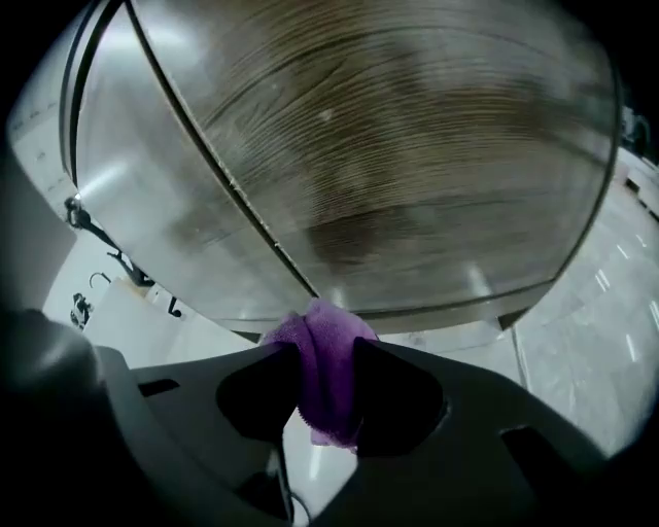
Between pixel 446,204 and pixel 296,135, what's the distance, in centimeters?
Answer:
It's about 10.5 centimeters.
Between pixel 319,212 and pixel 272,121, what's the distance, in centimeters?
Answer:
It's about 6.6 centimeters.
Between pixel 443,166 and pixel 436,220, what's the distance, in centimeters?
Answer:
It's about 4.1 centimeters.
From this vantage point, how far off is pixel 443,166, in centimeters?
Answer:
Maybe 7.1 centimeters.
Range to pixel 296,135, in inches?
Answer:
It's roughly 2.9 inches from the lens.
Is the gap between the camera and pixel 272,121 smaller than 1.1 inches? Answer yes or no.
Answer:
No
